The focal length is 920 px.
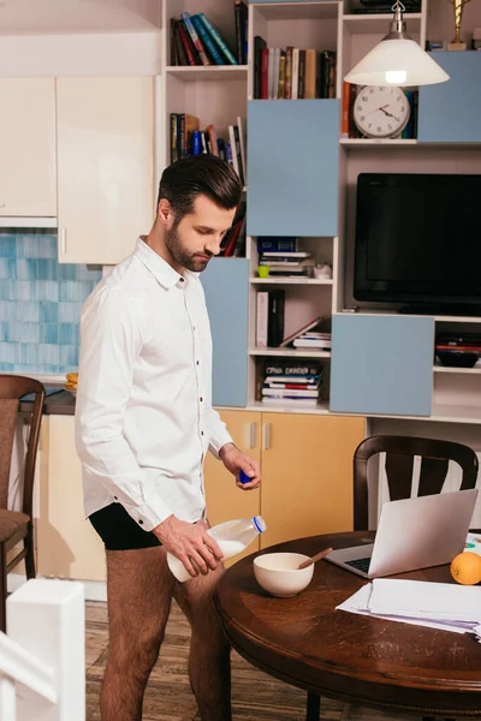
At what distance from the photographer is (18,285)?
431 centimetres

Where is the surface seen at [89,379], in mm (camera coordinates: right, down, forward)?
(-321, 40, 1957)

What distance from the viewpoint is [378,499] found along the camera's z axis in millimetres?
3818

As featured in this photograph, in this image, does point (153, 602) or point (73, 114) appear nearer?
point (153, 602)

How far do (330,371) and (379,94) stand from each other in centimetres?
115

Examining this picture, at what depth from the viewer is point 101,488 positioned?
6.82ft

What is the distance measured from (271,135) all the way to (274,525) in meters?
1.56

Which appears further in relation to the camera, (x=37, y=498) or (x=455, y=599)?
(x=37, y=498)

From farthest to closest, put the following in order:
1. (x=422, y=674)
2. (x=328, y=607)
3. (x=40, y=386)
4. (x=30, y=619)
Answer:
(x=40, y=386), (x=328, y=607), (x=422, y=674), (x=30, y=619)

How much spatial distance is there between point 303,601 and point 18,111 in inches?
105

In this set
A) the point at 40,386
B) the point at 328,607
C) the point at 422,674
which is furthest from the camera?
the point at 40,386

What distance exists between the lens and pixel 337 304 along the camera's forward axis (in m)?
3.68

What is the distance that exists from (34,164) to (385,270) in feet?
4.99

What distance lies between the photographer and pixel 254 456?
3.74 meters

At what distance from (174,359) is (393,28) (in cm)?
103

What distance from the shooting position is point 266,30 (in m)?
3.85

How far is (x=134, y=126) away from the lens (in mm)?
3748

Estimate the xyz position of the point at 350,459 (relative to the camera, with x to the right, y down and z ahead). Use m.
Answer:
(0.44, 0.39, 3.66)

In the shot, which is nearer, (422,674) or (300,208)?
(422,674)

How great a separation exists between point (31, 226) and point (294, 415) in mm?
1365

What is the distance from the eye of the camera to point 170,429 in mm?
2160

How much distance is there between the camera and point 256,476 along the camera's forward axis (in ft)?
7.63

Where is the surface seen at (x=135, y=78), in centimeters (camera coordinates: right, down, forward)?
(-42, -114, 372)
